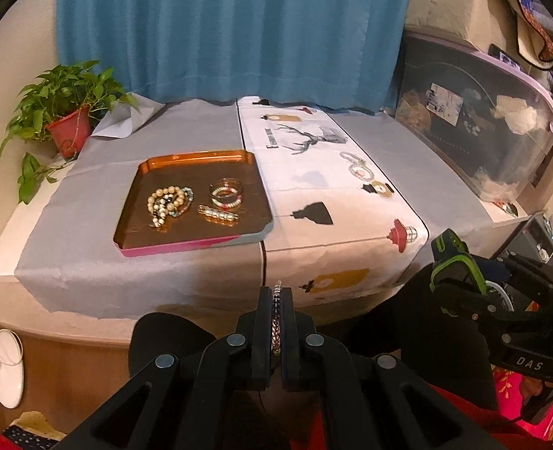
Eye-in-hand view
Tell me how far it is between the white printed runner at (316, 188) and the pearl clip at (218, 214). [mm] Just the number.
190
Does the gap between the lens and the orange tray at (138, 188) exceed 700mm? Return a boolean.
False
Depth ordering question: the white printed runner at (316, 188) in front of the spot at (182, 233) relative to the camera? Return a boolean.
False
